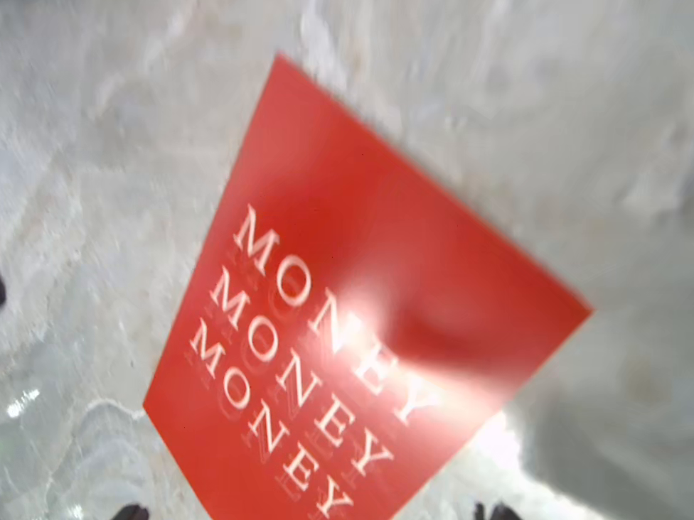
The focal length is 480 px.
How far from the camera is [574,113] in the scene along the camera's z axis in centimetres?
9.3

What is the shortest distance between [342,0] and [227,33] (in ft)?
0.127

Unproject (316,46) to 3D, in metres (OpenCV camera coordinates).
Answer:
(-0.008, -0.050, 0.120)

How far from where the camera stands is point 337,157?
0.399 feet

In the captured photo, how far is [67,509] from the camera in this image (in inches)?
10.17

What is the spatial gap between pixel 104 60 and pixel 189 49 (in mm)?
47

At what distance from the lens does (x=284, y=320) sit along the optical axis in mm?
142

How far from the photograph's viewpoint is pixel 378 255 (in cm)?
12.0

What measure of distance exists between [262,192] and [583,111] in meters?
0.083

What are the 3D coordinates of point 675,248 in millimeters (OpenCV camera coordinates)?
(58, -2, 88)

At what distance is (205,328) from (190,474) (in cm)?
6.1

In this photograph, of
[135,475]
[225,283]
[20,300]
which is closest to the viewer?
[225,283]

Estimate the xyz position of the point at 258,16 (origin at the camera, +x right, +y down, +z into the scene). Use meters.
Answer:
(-0.024, -0.061, 0.128)

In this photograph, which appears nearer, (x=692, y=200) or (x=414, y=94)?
(x=692, y=200)

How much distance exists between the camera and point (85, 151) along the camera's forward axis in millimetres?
185

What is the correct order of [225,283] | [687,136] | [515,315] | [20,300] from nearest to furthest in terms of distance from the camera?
[687,136] → [515,315] → [225,283] → [20,300]

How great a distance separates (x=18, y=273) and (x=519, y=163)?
0.250 m

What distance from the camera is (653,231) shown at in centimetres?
8.9

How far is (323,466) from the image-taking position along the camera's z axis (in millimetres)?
145

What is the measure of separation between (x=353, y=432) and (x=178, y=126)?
0.343 ft

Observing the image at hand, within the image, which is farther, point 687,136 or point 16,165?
point 16,165

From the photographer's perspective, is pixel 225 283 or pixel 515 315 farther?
pixel 225 283

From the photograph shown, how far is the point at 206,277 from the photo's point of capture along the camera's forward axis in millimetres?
158
